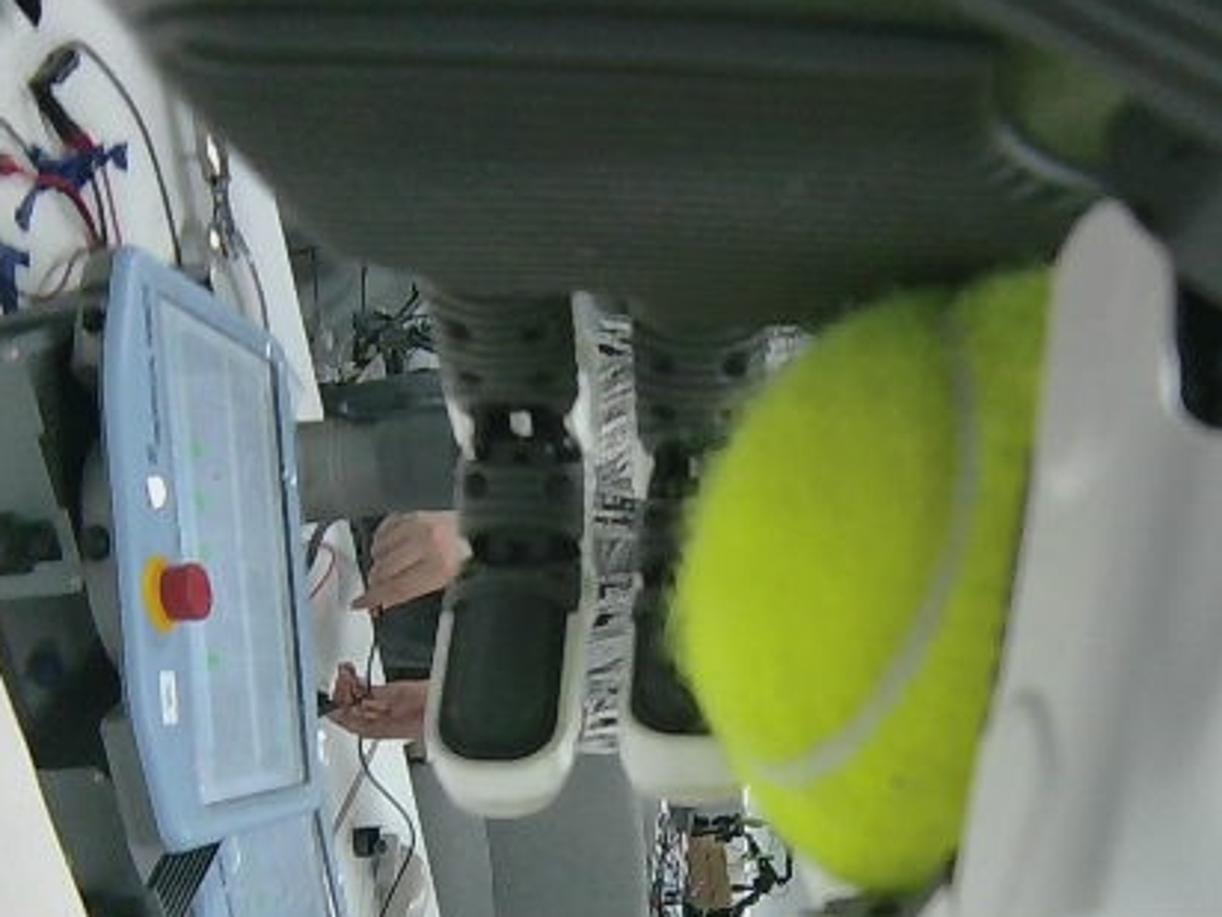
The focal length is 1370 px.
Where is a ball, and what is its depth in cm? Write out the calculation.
Pixel: (843, 583)
Edges: (802, 848), (889, 297)
Size in the image = √((889 − 802)² + (848 − 297)²) = 558 px
Actual size ≈ 4.0 cm
Distance = focal length × actual size / size in the image = 1370 × 4.0 / 558 = 9.8 cm
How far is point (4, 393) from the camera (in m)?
0.525
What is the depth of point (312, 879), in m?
0.835
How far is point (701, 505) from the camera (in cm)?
10.5
